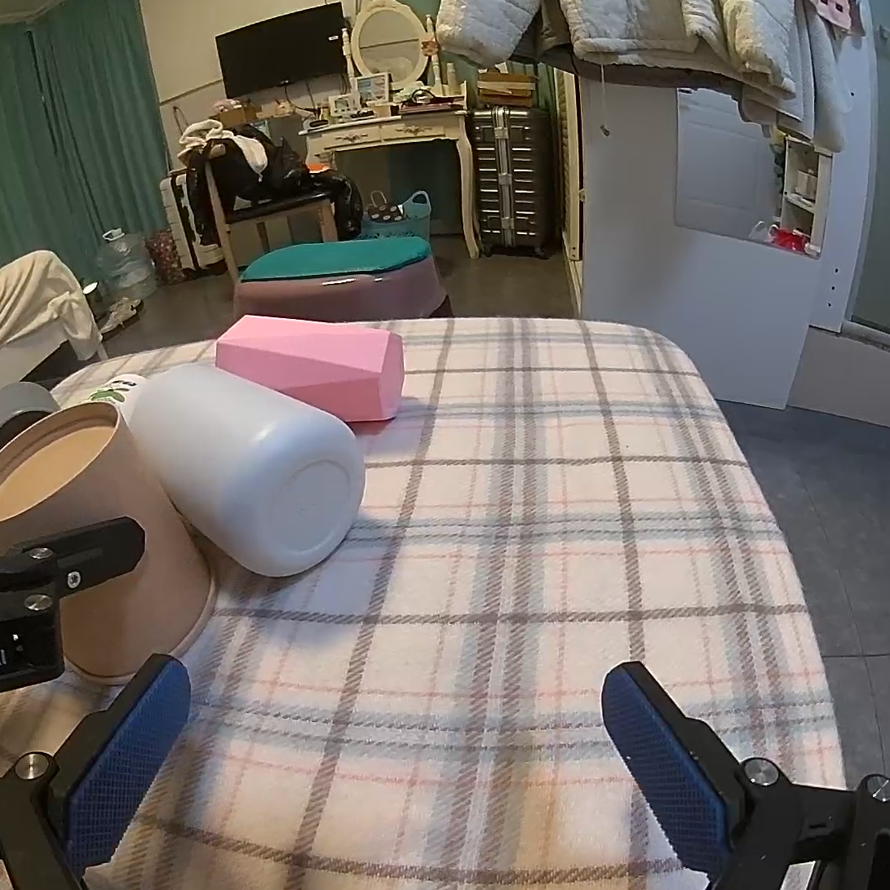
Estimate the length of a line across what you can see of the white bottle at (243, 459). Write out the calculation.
Real size ≈ 6.2 cm
Opposite edges: (210, 539), (272, 390)
Size in pixels = √((272 − 210)² + (539 − 390)²) = 161 px
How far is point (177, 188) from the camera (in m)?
2.09
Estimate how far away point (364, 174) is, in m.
2.02
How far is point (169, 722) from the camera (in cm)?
9.4
